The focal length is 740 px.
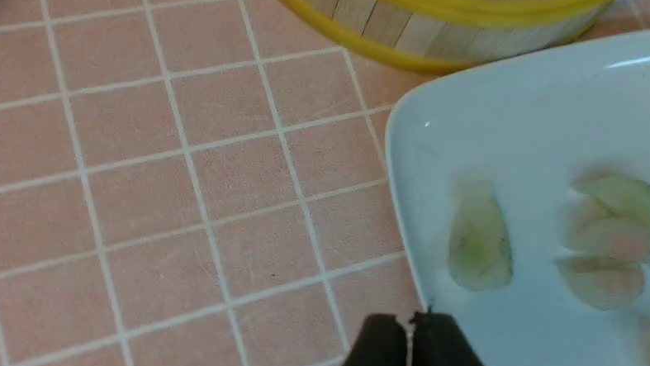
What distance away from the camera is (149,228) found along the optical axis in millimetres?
361

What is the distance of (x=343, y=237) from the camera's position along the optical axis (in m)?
0.377

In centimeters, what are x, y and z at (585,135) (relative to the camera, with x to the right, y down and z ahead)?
(14.5, -2.7, 40.4)

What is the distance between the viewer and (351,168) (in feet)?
1.276

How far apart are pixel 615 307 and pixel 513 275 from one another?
0.055 meters

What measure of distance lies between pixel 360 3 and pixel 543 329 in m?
0.186

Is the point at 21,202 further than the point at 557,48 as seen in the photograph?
No

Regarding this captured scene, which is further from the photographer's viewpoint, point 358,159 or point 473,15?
point 358,159

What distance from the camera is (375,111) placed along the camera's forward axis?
1.320 ft

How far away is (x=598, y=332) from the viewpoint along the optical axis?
0.370 m

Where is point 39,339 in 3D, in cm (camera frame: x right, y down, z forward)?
(-12.3, 6.8, 33.8)

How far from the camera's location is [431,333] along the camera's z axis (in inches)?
4.14

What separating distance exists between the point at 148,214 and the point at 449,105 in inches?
6.37

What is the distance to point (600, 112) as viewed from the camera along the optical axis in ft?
1.345

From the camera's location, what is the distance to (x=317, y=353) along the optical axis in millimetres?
356

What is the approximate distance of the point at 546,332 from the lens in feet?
1.195

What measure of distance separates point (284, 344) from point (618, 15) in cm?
28.4

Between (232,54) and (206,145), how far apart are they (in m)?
0.053

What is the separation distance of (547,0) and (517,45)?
3.7cm

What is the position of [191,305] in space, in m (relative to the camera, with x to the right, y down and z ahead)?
(-0.062, 0.057, 0.353)

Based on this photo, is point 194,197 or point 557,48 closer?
point 194,197
